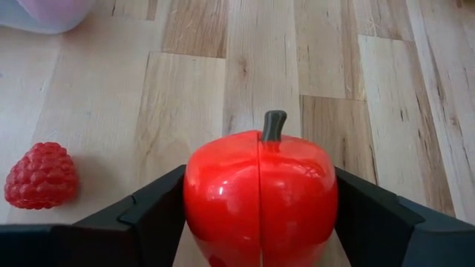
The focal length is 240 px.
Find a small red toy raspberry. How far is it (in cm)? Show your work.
Location: (41, 178)
Endpoints: (41, 143), (41, 208)
Span in the image = 208 - 143 = 65 px
Real span ≈ 2.6 cm
Depth = focal length × real span / span in the image = 240 × 2.6 / 65 = 9.6 cm
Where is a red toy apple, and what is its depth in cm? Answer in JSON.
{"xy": [261, 196], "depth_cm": 6.9}
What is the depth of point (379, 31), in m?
0.164
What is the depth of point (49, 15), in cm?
12.1
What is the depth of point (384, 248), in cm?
6.8
